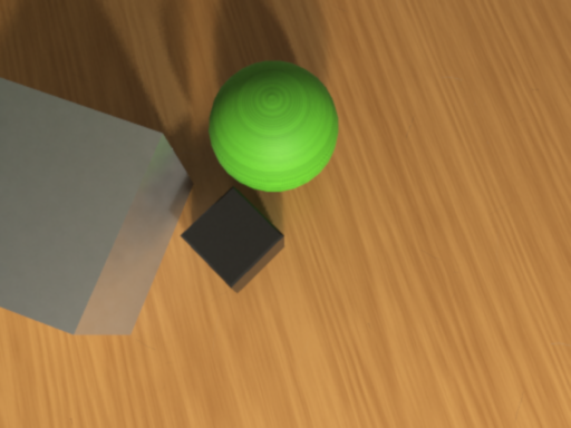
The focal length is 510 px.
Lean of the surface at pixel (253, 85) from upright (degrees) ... 68
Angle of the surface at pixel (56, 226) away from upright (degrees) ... 90
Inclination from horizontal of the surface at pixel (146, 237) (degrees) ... 90
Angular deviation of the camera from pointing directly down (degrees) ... 13
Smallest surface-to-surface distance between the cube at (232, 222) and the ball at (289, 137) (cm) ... 0.4
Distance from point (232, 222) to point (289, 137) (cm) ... 5.1
